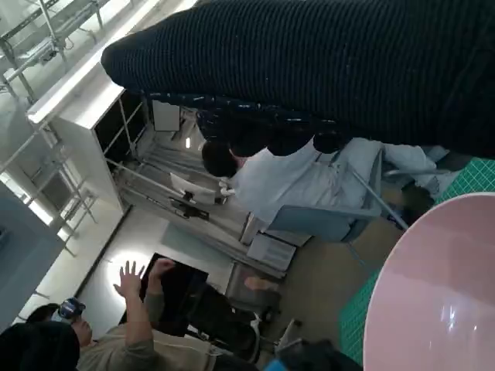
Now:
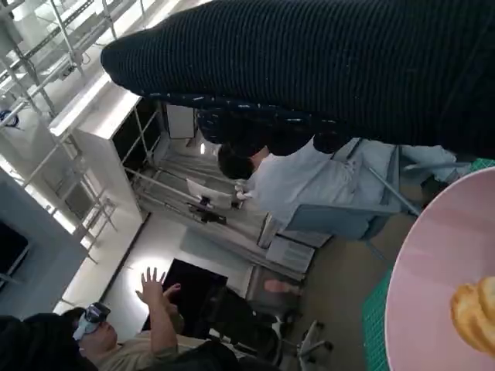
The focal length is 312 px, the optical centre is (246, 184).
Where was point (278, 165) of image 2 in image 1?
[263, 165]
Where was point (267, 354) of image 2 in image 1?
[245, 351]
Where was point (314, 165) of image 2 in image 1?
[299, 167]
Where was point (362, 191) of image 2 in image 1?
[345, 194]
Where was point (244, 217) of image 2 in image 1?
[227, 213]
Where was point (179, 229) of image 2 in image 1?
[161, 223]
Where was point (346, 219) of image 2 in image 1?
[328, 221]
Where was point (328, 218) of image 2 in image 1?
[310, 219]
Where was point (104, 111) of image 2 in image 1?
[87, 100]
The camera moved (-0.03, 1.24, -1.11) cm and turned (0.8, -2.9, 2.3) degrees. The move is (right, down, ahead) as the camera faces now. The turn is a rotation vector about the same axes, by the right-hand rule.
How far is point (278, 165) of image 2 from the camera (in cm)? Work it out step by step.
Same point in image 1: (263, 165)
Lens distortion: small
Corrected for the turn = (263, 165) rotated by (-0.8, 2.9, -2.3) degrees = (278, 168)
Shift in y = 168 − 165 = 3 px, too small to triangulate
Depth ≈ 131.3 cm
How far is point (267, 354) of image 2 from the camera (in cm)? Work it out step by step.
Same point in image 1: (245, 351)
Lens distortion: small
Corrected for the turn = (245, 351) rotated by (-0.8, 2.9, -2.3) degrees = (268, 357)
Shift in y = 357 − 354 = 3 px, too small to triangulate
Depth ≈ 240.5 cm
